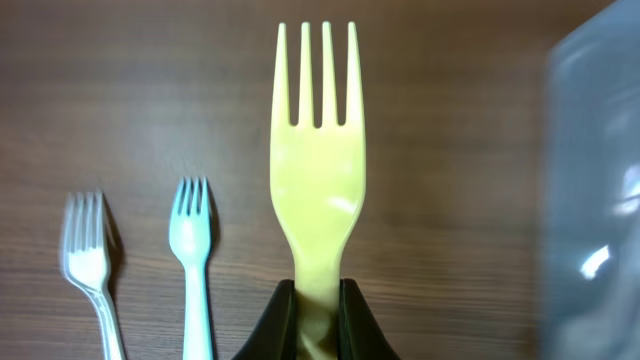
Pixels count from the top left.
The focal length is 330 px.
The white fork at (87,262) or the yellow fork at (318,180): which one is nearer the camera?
yellow fork
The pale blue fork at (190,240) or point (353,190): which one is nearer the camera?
point (353,190)
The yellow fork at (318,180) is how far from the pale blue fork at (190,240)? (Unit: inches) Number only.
5.4
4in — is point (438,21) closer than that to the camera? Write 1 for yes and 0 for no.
0
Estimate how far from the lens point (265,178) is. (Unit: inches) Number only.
8.4
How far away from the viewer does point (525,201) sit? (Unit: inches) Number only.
8.3
